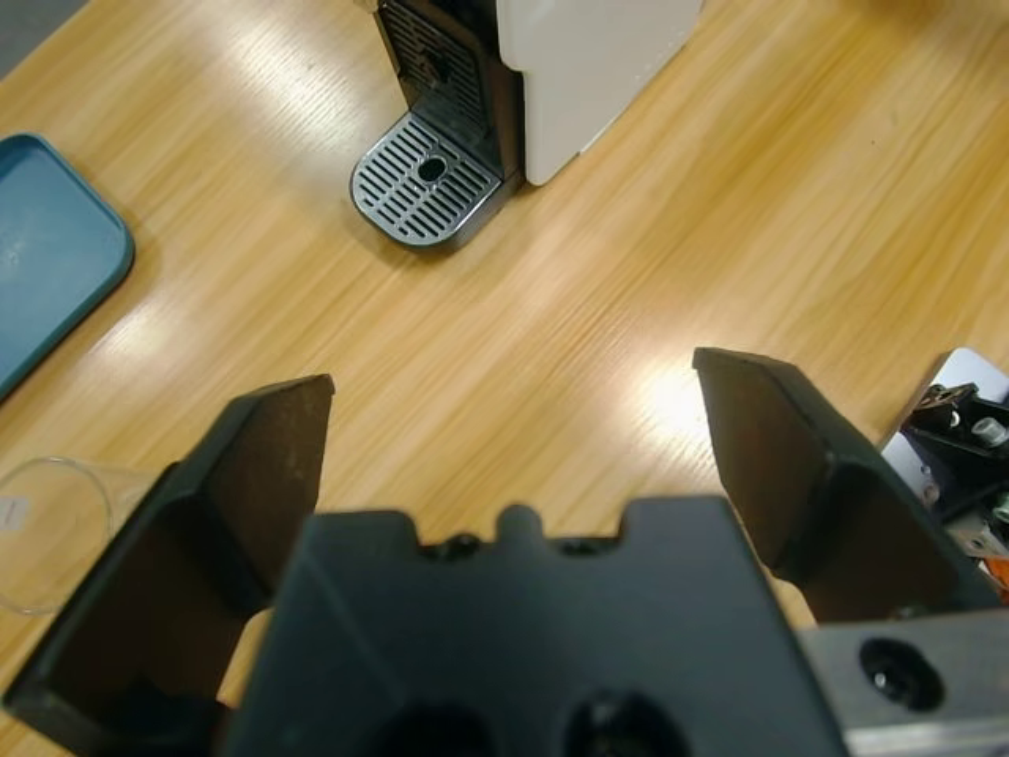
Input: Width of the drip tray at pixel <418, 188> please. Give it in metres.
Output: ~0.085 m
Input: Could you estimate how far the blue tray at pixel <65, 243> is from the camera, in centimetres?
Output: ~32.1 cm
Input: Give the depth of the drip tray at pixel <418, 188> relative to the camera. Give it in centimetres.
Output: ~29.8 cm
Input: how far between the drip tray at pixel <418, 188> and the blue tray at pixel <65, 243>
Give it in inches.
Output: ~10.1 in
